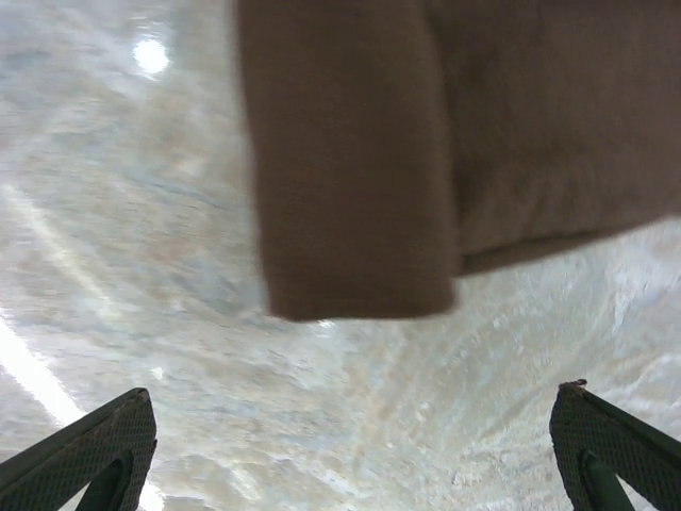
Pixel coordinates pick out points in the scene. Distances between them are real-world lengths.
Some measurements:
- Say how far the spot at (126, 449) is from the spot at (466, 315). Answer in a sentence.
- The spot at (126, 449) and the spot at (466, 315) are 6.9 in apart.
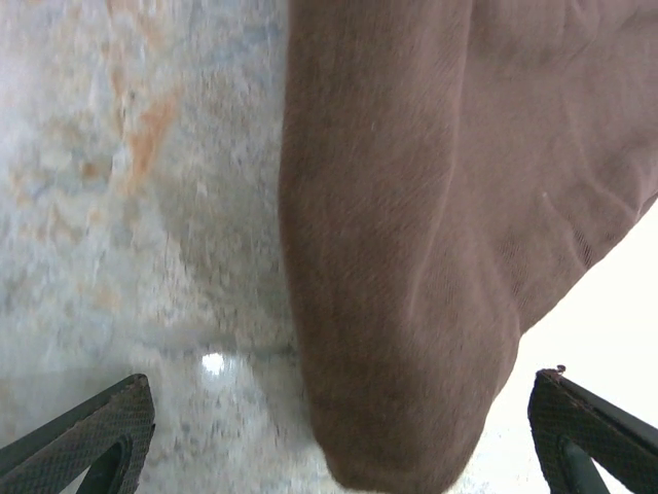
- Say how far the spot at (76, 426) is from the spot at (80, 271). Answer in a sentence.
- The spot at (76, 426) and the spot at (80, 271) are 1.5 in apart.
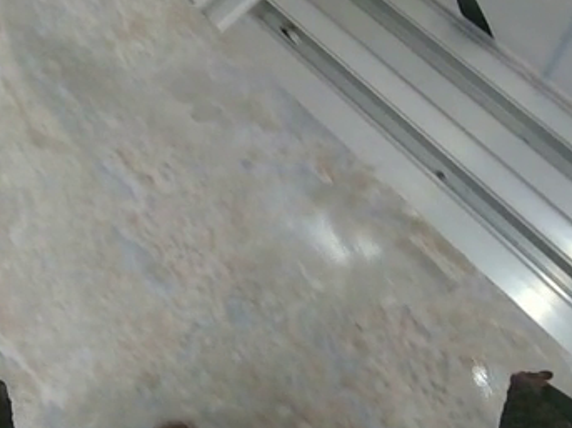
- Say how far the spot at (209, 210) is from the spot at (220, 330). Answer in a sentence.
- The spot at (209, 210) and the spot at (220, 330) are 1.4 in apart.
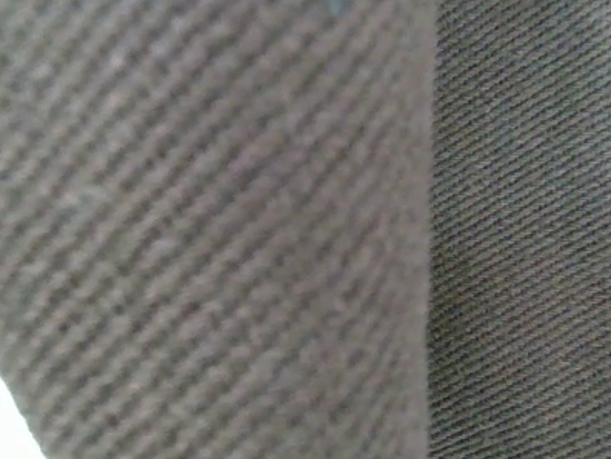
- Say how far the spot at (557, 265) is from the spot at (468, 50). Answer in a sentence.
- The spot at (557, 265) and the spot at (468, 50) are 1.4 in apart.
